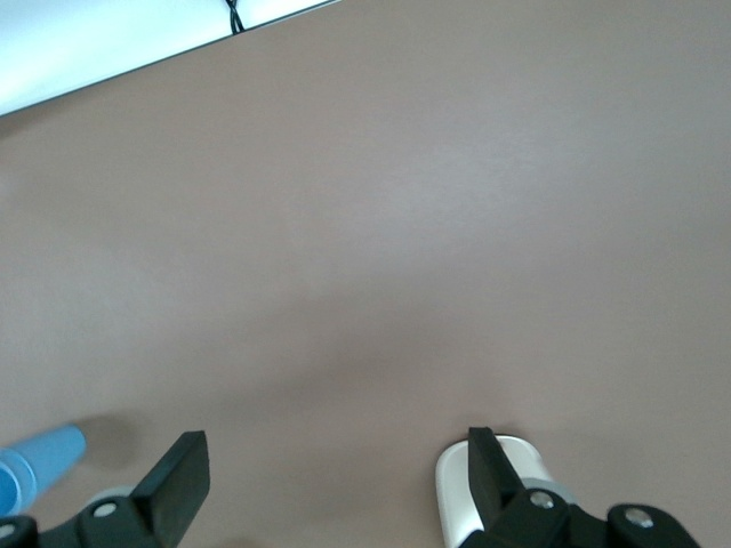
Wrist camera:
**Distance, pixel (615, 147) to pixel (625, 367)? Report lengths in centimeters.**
28.7

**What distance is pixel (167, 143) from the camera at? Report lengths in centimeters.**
60.2

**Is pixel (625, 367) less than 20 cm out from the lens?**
No

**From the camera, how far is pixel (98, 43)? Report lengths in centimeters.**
58.9

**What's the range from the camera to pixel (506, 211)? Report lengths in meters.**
0.575

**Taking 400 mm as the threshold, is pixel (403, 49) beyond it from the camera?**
Yes

